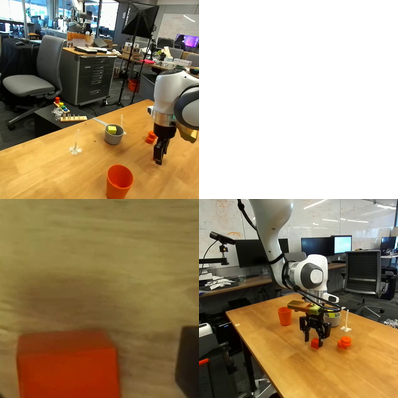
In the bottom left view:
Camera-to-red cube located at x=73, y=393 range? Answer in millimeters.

155

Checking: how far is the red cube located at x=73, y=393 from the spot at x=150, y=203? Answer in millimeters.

74

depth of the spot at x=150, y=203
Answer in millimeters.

179

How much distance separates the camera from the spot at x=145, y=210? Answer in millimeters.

179

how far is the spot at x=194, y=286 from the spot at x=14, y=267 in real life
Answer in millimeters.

67

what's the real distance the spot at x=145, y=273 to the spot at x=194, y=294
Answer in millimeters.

20

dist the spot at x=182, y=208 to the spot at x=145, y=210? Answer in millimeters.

13

